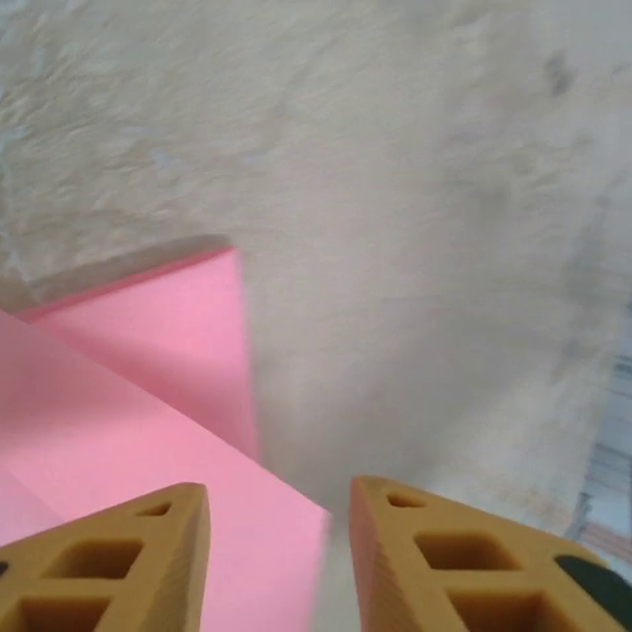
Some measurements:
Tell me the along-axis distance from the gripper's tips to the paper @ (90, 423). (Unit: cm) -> Roughly 2.0 centimeters
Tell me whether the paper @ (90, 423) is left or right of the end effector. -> Left
